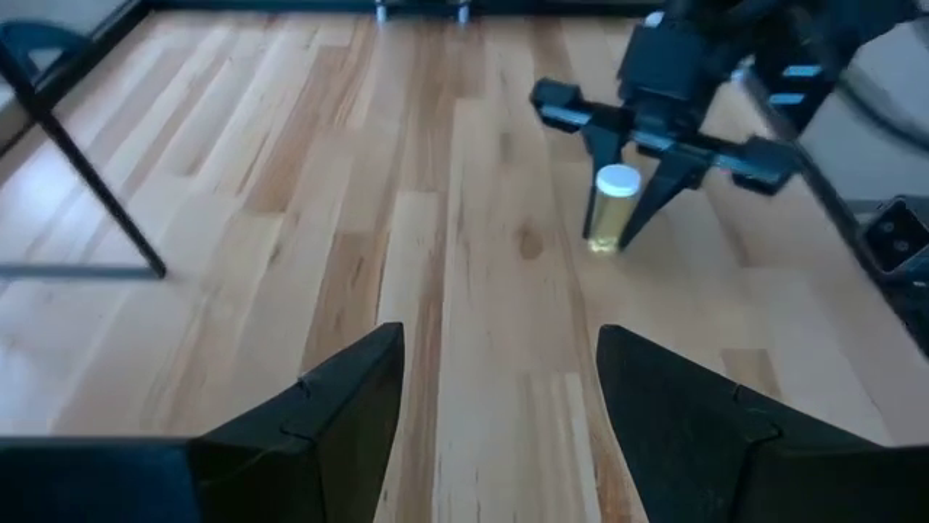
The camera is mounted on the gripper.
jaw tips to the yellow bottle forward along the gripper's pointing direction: 22.4 cm
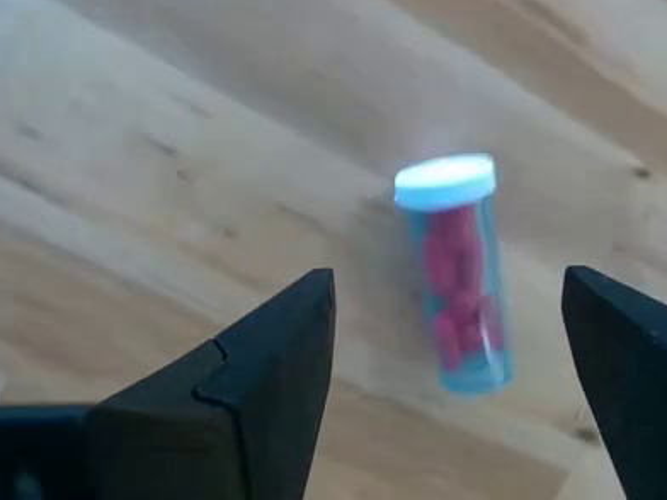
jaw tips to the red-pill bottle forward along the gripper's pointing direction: 3.6 cm
